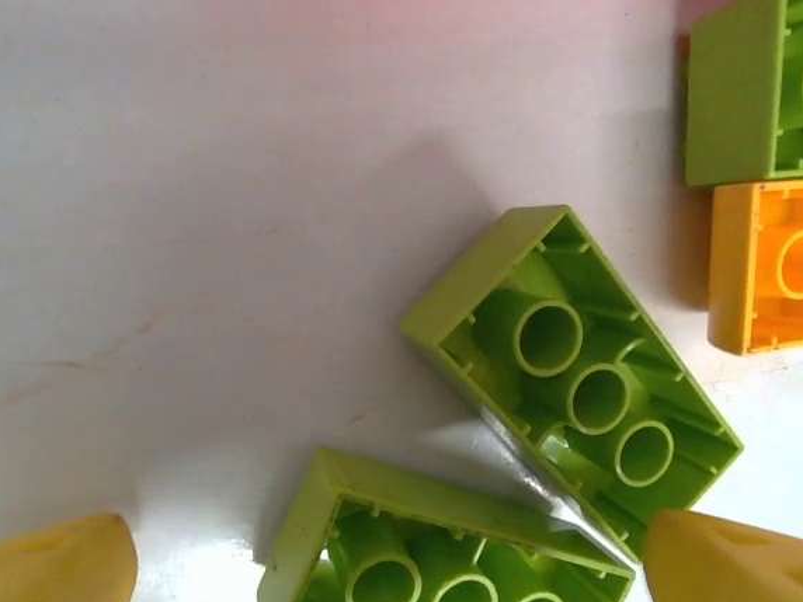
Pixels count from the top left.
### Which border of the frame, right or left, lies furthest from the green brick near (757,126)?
Left.

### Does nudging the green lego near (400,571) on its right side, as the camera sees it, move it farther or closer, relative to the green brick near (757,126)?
Farther.

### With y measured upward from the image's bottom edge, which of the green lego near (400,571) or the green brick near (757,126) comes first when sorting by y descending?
The green brick.

